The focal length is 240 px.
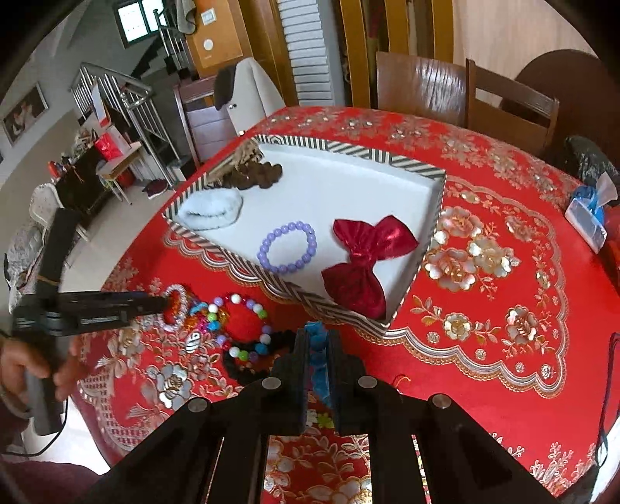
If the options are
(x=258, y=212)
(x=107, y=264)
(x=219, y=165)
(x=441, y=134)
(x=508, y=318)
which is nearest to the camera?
(x=508, y=318)

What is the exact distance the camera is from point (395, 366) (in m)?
0.18

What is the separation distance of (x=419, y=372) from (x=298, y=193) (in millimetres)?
258

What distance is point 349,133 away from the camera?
1.309 ft

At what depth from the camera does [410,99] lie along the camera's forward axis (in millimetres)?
677

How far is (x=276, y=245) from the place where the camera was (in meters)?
0.26

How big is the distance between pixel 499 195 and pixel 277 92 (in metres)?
0.84

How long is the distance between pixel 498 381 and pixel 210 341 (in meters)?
0.28

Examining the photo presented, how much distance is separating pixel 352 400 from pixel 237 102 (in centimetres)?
97.8

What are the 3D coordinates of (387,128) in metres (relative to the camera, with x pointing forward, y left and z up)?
(0.401, -0.151, 0.297)

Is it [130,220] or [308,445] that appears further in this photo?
[130,220]

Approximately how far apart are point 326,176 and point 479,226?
221mm

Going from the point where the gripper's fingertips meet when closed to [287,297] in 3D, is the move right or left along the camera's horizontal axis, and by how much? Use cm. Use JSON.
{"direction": "left", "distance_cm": 2.5}

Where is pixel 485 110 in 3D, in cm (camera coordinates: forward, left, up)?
(49.8, -58.4, 55.8)

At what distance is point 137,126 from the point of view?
1.35m

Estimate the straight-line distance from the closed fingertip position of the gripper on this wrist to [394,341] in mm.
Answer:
96

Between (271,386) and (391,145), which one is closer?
(271,386)

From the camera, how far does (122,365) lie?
20.9 cm

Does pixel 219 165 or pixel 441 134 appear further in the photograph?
pixel 441 134

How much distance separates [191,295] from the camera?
0.810ft

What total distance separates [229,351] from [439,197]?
0.28m

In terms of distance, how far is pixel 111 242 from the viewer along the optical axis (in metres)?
1.66

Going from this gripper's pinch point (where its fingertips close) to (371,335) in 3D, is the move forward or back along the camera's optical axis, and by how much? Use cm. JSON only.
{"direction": "forward", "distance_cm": 6.0}

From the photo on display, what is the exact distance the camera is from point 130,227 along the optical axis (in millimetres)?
1685

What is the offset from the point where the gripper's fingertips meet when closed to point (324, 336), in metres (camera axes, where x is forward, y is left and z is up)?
(0.000, -0.005, 0.003)

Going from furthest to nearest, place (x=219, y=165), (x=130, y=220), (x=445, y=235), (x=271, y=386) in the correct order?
(x=130, y=220), (x=219, y=165), (x=445, y=235), (x=271, y=386)

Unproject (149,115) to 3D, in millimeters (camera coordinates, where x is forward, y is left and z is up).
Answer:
(1360, 1416, 1389)
